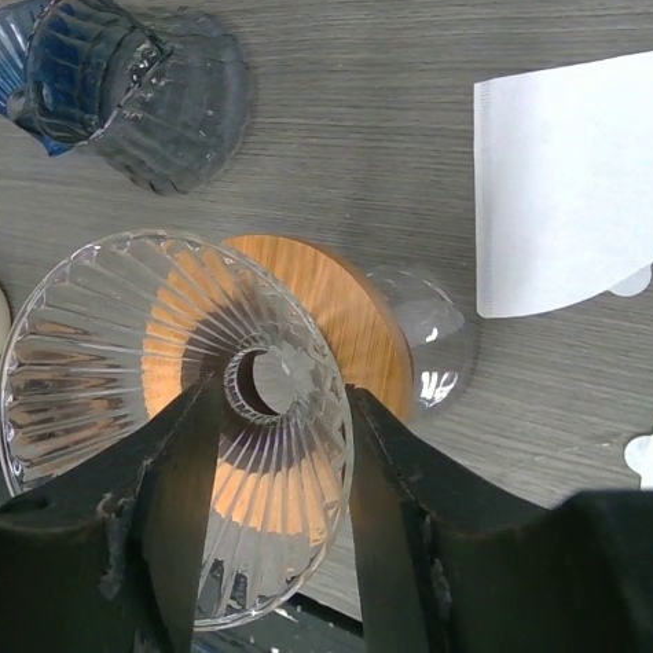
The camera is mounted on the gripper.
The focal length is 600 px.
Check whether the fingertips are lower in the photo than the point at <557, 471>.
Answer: nope
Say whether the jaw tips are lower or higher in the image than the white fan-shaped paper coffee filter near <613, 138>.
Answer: lower
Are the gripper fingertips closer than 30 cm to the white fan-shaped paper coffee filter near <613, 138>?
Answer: yep
